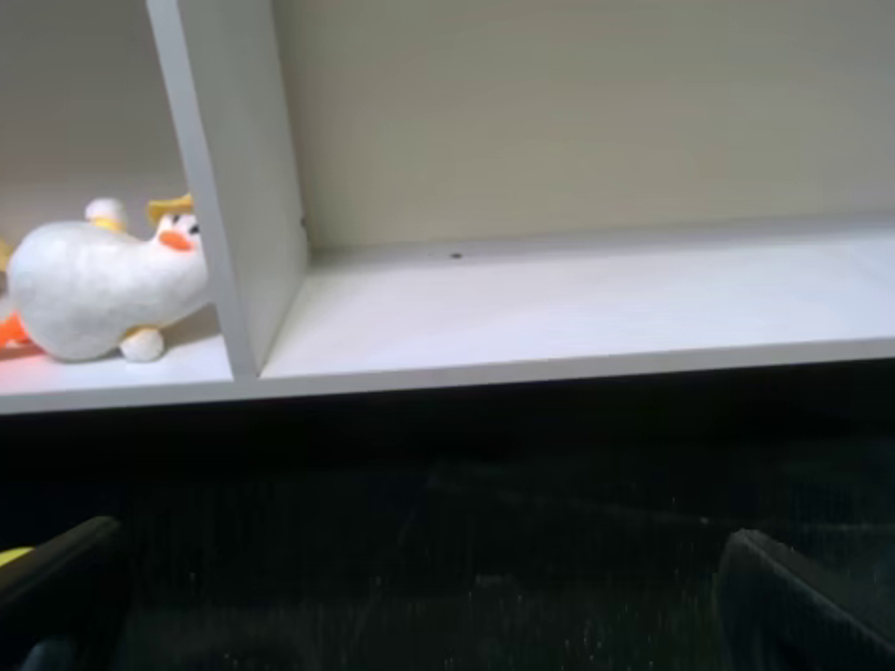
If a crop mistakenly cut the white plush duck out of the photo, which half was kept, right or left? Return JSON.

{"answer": "right"}

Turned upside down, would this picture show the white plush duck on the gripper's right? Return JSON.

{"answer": "yes"}

